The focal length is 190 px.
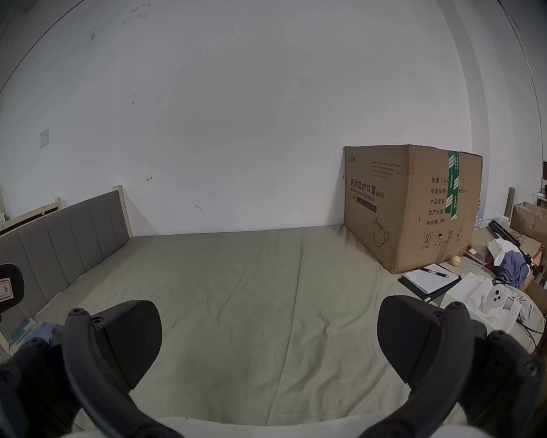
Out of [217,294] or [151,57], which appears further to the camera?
[151,57]

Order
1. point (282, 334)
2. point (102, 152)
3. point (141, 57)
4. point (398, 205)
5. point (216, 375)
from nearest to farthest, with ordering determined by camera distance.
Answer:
point (216, 375) → point (282, 334) → point (398, 205) → point (141, 57) → point (102, 152)

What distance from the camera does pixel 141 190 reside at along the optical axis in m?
1.13

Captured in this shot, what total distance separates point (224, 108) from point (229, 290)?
976 millimetres

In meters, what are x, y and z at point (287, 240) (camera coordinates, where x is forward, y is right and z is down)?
(1.065, 0.079, 0.118)

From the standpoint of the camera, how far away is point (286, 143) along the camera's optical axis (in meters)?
1.09

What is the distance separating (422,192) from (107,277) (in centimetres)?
140.1

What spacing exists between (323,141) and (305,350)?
106.8 centimetres

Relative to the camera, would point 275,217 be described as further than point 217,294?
Yes

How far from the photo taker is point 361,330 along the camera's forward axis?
17.89 inches

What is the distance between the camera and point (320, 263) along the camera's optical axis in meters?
0.81

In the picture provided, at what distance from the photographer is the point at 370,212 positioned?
87.1 cm

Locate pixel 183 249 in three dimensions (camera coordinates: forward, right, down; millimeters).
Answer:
(989, -489, 172)

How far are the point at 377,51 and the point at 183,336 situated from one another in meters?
1.80

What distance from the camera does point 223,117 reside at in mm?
1021

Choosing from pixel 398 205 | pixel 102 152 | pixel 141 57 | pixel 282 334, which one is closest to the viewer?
pixel 282 334

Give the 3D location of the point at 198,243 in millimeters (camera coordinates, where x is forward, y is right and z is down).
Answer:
(1063, -427, 144)

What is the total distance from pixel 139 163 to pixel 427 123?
2058 millimetres

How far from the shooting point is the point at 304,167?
1140 millimetres

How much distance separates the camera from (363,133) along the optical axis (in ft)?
3.52

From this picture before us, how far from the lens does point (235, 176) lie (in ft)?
3.74

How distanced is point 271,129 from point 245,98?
24.5 cm

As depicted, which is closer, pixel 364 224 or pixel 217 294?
pixel 217 294
